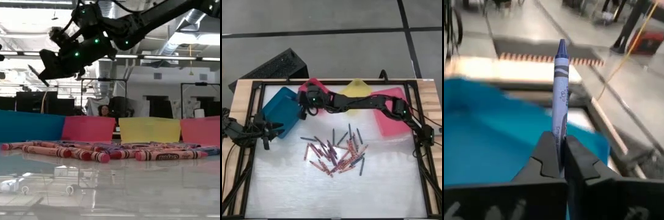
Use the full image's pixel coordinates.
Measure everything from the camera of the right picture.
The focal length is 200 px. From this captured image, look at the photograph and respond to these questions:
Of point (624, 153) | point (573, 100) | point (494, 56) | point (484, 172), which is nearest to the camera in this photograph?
point (484, 172)

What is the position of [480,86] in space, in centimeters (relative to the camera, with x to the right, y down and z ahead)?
(-10.9, -3.5, 28.8)

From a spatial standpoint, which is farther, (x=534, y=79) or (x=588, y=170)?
(x=534, y=79)

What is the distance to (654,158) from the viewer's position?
76.7 cm

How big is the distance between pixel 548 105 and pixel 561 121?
280 millimetres

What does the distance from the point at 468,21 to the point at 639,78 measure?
241.6 centimetres

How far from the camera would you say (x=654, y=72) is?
3.036 metres

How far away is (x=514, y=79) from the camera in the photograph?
0.415 m

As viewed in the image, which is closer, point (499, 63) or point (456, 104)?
point (456, 104)

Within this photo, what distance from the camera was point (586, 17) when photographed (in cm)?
420.2

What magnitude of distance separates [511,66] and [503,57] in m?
1.724

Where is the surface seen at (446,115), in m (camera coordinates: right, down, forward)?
(-0.169, 0.009, 0.298)

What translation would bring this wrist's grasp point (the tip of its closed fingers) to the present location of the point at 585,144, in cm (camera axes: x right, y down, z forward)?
(4.3, 3.1, 18.2)

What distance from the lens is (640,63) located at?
124.70 inches

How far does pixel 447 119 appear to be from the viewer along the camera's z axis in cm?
29.8

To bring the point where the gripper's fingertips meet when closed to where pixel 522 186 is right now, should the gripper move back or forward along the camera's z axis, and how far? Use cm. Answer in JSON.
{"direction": "back", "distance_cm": 7.4}

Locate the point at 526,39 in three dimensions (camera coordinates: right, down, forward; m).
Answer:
(-0.369, -0.914, 2.564)

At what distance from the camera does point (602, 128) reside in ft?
1.238

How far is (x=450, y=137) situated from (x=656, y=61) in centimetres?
376.0

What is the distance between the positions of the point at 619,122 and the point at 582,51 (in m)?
1.397

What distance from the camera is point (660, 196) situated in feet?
0.124

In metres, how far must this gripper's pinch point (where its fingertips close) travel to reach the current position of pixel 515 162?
0.193

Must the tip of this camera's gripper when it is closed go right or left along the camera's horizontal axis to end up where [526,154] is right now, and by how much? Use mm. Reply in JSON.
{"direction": "left", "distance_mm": 45}

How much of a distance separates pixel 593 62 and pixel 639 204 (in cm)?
276.8

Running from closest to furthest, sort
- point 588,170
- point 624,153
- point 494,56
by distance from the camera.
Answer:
point 588,170
point 624,153
point 494,56

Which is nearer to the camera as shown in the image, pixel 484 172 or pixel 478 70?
pixel 484 172

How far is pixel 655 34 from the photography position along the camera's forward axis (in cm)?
322.3
